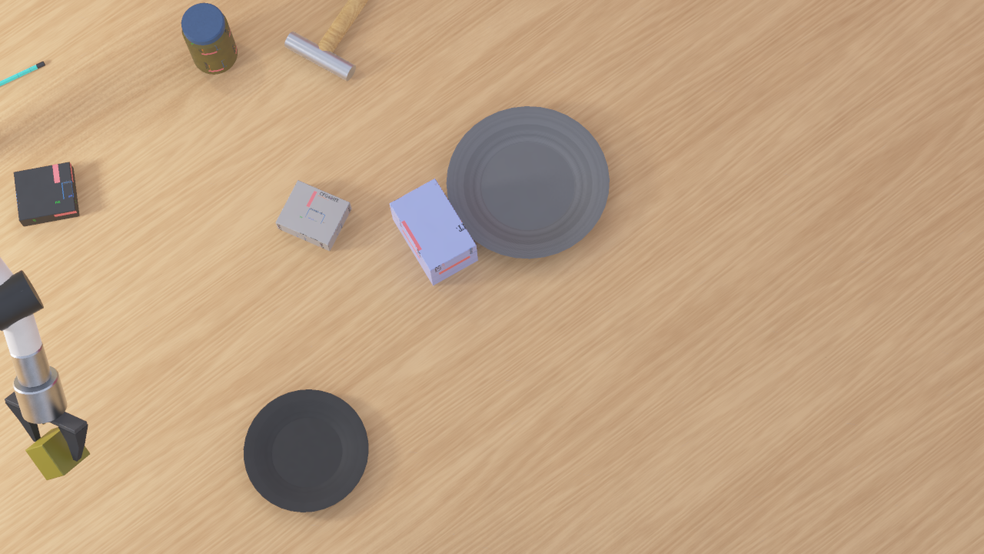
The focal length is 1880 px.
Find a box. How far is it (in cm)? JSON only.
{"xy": [433, 231], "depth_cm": 266.1}
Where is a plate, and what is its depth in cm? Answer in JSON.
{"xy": [306, 450], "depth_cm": 263.3}
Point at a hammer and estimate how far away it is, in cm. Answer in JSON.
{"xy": [329, 42], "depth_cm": 280.5}
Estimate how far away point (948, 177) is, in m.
2.737
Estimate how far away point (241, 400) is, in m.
2.662
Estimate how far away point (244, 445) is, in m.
2.624
